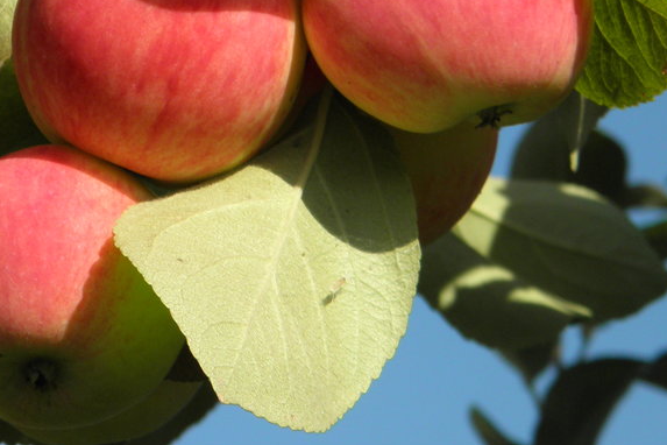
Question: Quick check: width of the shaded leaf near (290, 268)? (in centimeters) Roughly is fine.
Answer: 6cm

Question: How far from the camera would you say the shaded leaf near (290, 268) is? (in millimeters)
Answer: 420mm

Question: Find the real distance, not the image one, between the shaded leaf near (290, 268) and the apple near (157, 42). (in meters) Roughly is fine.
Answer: 0.05m

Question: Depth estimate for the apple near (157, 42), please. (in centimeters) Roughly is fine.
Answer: 42cm

